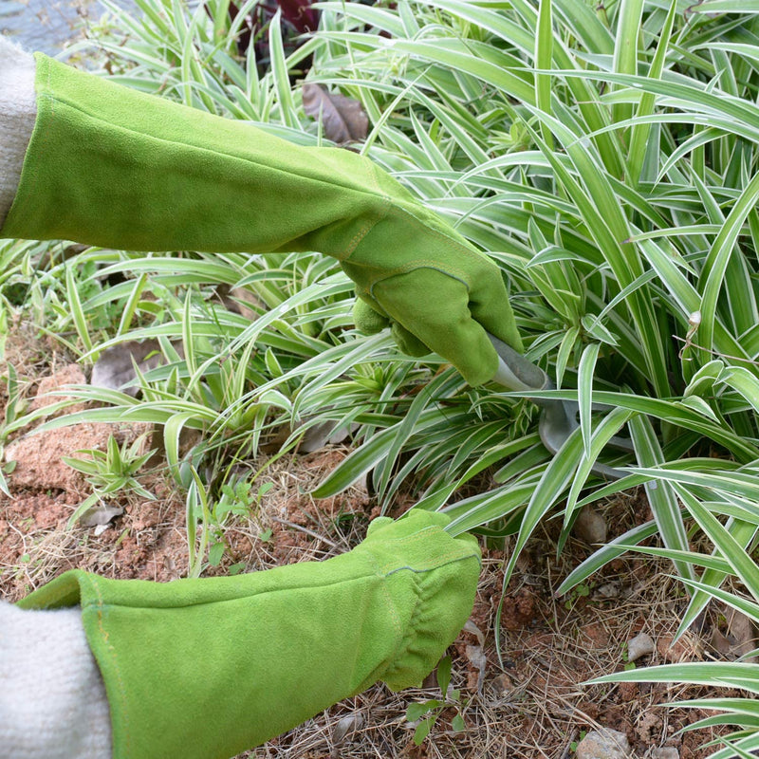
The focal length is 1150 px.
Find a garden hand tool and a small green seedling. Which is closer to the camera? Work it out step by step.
Garden hand tool: pixel (550, 407), depth ≈ 83.9 cm
Small green seedling: pixel (110, 472), depth ≈ 95.1 cm
Depths: 83.9 < 95.1
Answer: garden hand tool
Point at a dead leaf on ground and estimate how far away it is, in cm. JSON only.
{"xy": [336, 114], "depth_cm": 109.7}
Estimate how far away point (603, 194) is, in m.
0.79
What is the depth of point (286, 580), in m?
0.63
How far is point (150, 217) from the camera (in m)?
0.64
